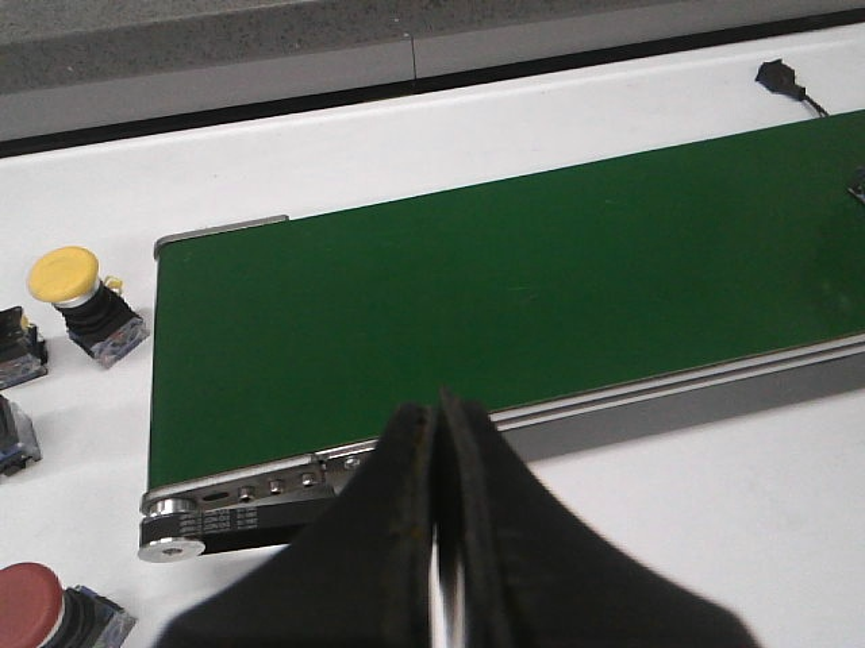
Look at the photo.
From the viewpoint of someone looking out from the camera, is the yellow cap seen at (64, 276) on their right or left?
left
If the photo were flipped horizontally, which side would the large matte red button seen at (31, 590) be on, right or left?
right
